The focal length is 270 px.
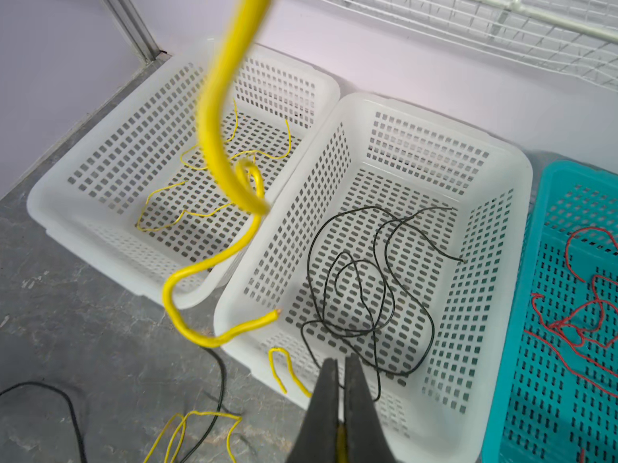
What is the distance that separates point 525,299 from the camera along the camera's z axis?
0.812ft

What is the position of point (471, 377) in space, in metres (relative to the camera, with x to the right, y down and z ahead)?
(0.154, 0.129, 0.242)

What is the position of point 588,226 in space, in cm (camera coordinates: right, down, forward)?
(38.7, -0.6, 32.8)

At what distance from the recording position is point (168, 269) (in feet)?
1.199

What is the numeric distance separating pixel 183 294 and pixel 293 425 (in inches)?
7.56

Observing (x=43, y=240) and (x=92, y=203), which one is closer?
(x=92, y=203)

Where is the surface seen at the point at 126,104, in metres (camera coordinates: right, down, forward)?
(-0.251, -0.167, 0.399)

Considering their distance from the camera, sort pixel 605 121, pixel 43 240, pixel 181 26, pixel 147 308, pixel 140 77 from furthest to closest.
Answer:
1. pixel 140 77
2. pixel 181 26
3. pixel 43 240
4. pixel 147 308
5. pixel 605 121

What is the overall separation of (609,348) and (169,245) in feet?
2.024

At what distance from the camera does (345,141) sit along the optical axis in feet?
1.291

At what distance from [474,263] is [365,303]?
147mm

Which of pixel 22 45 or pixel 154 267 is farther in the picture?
pixel 22 45

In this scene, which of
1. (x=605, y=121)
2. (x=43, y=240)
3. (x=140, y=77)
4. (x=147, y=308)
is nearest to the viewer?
(x=605, y=121)

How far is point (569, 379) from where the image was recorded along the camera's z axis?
0.302 metres

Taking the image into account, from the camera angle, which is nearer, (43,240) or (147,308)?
(147,308)

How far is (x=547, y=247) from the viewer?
0.362 meters

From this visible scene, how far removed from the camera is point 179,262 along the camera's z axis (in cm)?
41.2

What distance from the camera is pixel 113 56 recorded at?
589 mm

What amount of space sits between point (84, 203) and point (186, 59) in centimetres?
24.6

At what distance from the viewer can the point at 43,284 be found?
43.0 cm

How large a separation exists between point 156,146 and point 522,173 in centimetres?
52.1

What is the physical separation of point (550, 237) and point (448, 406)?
0.291 meters

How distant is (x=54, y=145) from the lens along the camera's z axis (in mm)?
554
